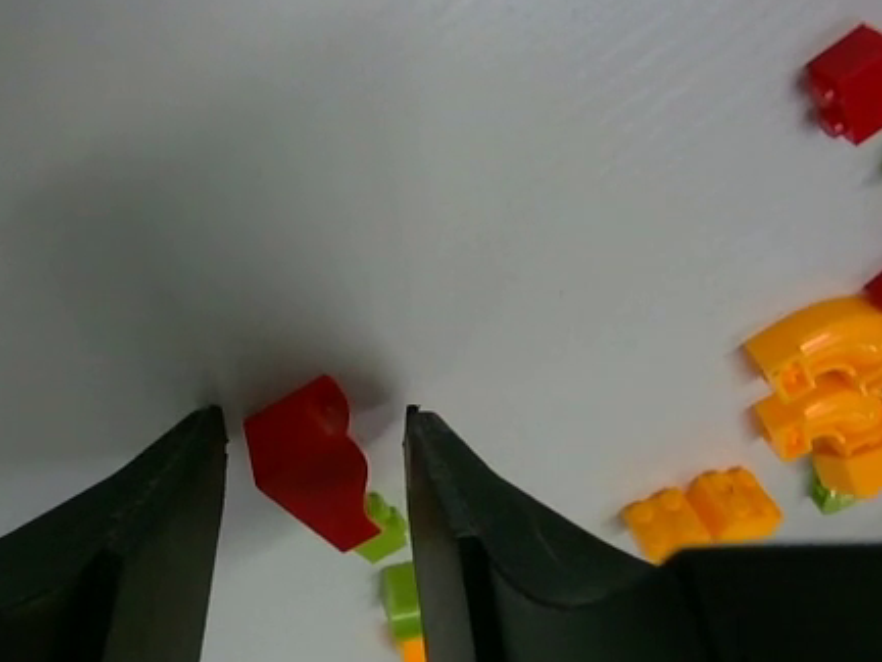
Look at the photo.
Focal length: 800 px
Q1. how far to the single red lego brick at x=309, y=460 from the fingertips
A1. 9 mm

